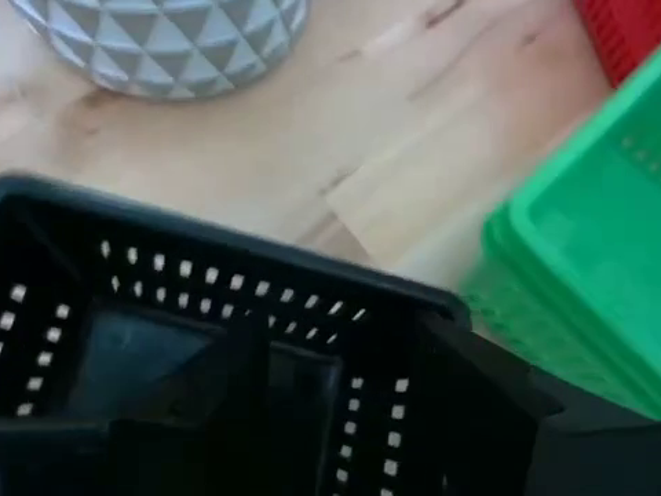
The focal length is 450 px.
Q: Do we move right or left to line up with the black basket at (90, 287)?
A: I'm going with left.
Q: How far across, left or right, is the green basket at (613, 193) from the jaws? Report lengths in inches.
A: That's 4.8 inches to the right.
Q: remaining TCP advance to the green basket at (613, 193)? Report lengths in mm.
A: 86 millimeters from the fingertips.
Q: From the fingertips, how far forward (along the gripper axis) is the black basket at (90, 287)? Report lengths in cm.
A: Estimated 3.1 centimeters.
